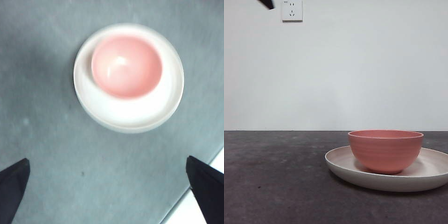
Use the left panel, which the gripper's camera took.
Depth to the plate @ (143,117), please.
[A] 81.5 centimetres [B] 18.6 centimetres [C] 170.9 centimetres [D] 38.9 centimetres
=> [D] 38.9 centimetres
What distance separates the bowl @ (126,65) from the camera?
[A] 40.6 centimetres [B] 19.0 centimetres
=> [A] 40.6 centimetres
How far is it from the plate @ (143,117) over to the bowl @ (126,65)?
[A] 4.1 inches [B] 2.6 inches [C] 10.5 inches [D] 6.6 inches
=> [A] 4.1 inches
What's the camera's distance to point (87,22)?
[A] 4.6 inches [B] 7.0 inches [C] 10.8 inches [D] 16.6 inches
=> [D] 16.6 inches
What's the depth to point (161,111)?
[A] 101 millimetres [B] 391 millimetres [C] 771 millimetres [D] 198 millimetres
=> [B] 391 millimetres
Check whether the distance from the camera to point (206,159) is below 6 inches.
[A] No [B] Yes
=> [A] No
